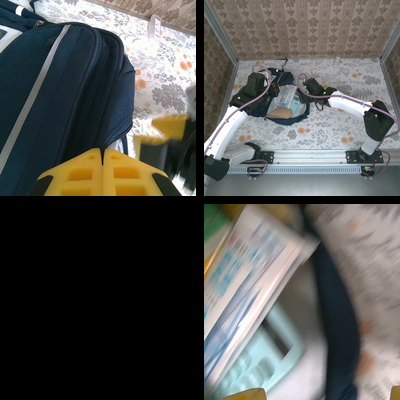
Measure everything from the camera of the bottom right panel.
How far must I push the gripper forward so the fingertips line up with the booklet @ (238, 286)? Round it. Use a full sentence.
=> Along where the gripper points, the separation between its tips and the booklet @ (238, 286) is 0.10 m.
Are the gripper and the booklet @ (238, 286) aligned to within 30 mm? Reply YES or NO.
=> NO.
